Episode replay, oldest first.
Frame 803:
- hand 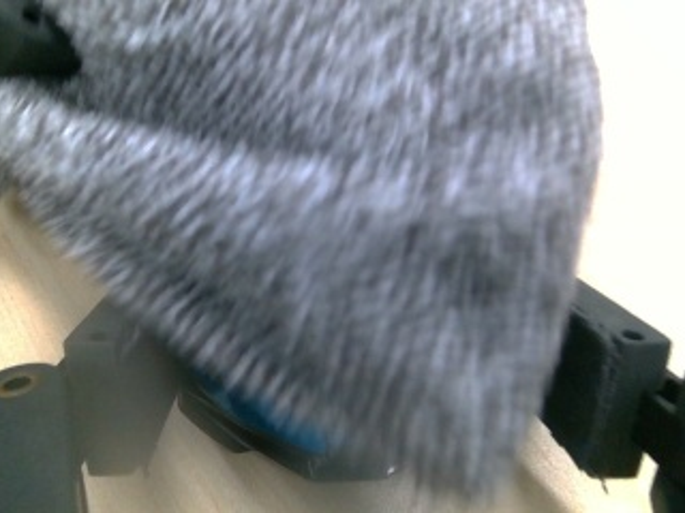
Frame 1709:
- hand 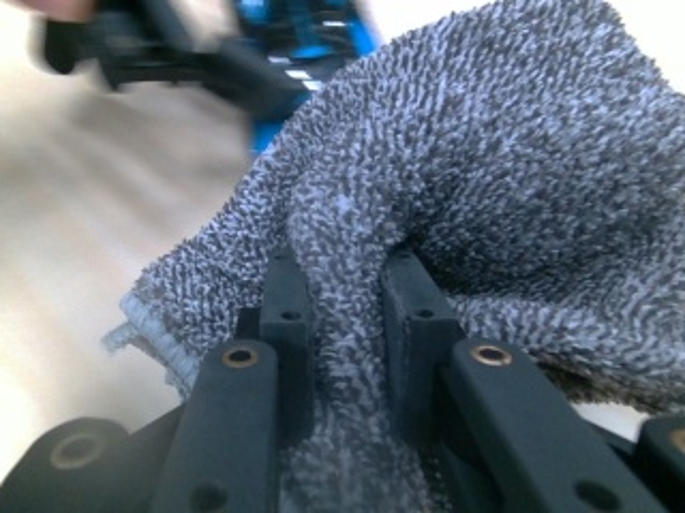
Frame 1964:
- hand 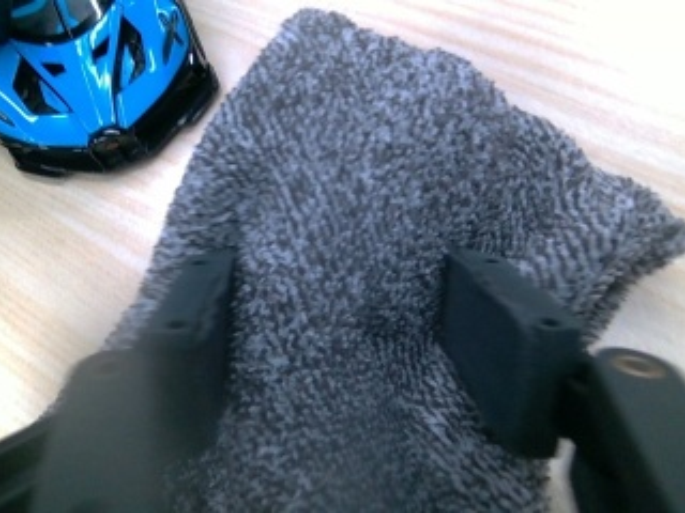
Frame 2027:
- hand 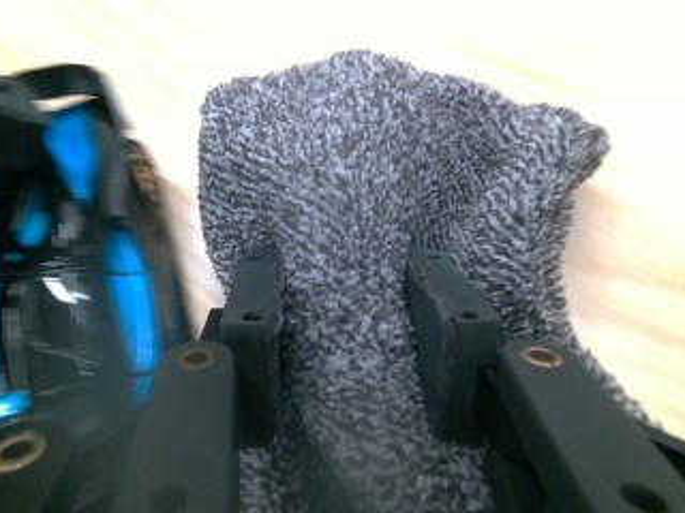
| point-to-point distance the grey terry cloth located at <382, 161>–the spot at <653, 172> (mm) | 87 |
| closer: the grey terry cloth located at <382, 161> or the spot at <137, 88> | grey terry cloth located at <382, 161> |
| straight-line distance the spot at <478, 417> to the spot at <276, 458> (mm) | 37 |
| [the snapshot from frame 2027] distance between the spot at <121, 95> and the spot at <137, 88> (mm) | 6 |
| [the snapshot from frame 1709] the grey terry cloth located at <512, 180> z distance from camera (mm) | 86 |
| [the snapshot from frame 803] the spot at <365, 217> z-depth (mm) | 61 |
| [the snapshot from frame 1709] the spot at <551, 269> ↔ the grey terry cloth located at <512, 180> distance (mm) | 20 |
